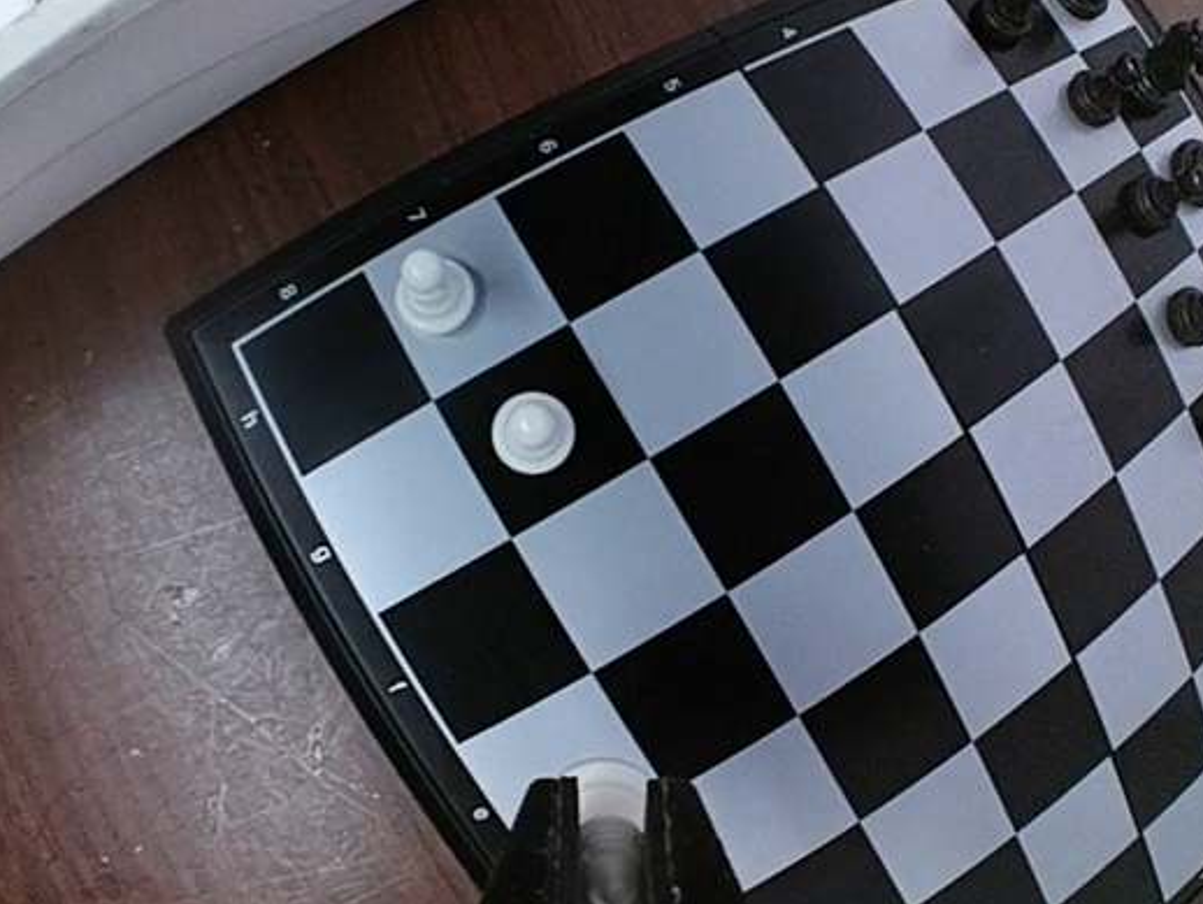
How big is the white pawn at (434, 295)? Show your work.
Actual size ≈ 1.6 cm
Opposite edges: (400, 278), (471, 314)
Size in pixels = √((471 - 400)² + (314 - 278)²) = 80 px
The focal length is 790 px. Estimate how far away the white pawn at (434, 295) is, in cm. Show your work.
Depth = focal length × actual size / size in pixels = 790 × 1.6 / 80 = 15.8 cm
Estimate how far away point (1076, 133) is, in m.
0.171
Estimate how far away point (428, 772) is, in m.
0.148
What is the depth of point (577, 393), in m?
0.157
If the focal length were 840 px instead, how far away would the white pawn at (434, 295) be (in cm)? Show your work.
Depth = focal length × actual size / size in pixels = 840 × 1.6 / 80 = 16.8 cm
